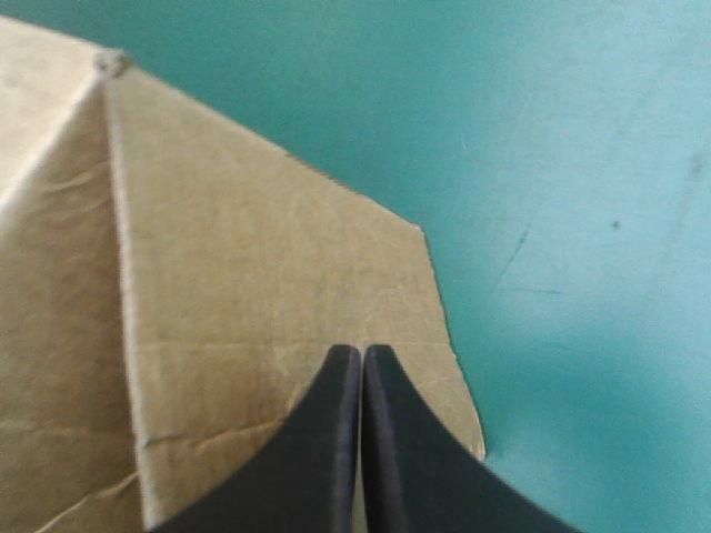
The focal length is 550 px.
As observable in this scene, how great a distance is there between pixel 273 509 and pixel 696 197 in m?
0.215

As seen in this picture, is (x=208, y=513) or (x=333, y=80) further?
(x=333, y=80)

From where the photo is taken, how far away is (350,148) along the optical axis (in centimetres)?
28.2

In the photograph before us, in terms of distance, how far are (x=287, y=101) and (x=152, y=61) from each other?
10.6cm

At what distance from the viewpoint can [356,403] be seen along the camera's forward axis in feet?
0.314

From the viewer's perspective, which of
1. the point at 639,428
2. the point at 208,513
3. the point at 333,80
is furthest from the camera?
the point at 333,80

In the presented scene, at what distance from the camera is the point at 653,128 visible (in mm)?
227

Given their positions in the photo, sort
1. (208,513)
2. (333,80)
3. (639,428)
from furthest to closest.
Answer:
1. (333,80)
2. (639,428)
3. (208,513)

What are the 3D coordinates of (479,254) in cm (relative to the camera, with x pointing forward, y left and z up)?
(24.8, -5.6, -0.6)

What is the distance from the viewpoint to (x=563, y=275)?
232mm

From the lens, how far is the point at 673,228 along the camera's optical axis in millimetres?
218

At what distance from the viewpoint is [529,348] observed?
23.3 centimetres

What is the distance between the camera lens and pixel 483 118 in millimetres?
256

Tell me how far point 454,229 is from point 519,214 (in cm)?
2.9

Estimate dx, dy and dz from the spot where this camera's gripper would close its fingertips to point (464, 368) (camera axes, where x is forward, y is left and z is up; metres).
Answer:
(0.119, -0.047, -0.024)

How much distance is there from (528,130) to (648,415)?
12.7 cm

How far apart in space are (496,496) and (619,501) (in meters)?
0.180

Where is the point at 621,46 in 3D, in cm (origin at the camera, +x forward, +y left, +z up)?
(23.6, -11.4, 8.3)

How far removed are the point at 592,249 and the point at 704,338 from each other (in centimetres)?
5.1

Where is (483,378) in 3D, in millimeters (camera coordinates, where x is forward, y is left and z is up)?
(238, -56, -59)

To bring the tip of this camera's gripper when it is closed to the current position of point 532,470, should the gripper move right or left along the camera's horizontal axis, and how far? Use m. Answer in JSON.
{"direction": "right", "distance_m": 0.071}

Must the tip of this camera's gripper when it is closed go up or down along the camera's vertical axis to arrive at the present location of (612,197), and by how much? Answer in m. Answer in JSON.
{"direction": "up", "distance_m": 0.050}

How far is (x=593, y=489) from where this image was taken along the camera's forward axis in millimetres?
215

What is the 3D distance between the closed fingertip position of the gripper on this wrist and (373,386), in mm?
25

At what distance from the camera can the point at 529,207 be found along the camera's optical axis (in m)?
0.242

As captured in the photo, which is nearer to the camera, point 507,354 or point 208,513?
point 208,513
